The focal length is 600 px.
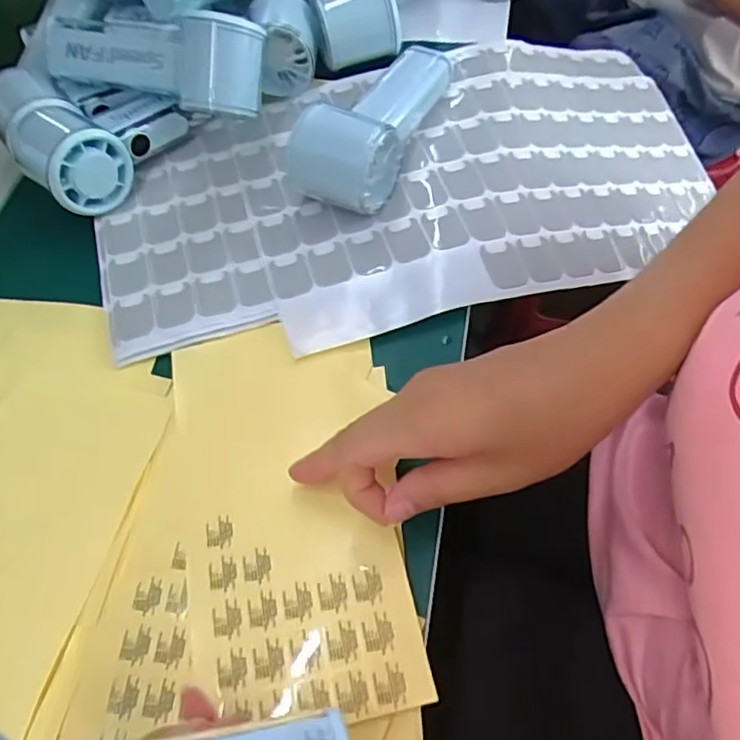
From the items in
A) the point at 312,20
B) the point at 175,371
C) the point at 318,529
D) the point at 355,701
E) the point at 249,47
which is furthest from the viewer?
the point at 312,20

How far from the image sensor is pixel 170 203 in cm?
43.1

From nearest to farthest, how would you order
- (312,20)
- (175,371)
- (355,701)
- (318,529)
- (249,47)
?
1. (355,701)
2. (318,529)
3. (175,371)
4. (249,47)
5. (312,20)

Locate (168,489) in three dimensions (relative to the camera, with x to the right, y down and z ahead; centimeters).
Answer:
(-10.9, 6.5, 32.3)

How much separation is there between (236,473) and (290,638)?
3.57 inches

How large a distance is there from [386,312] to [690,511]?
0.195 m

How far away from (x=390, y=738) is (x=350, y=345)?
0.663 feet

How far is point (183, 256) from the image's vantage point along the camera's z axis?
0.407 m

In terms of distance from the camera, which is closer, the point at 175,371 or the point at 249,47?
the point at 175,371

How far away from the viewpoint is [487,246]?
0.388 meters

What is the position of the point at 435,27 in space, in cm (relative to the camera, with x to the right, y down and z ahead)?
(5.7, -29.9, 53.2)

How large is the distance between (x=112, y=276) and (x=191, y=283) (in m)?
0.055

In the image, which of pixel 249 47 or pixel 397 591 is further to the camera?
pixel 249 47

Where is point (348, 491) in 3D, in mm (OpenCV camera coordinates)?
(-9, 53, 262)

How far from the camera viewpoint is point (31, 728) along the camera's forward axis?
10.55 inches

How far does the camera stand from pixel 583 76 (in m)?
0.500

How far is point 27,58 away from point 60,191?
0.713 ft

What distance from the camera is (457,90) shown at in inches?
18.17

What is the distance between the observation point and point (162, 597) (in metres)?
0.290

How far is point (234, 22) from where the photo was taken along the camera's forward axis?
0.387 meters

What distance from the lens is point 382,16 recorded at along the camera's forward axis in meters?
0.468

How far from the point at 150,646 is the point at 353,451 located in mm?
139

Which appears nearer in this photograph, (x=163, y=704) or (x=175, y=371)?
(x=163, y=704)
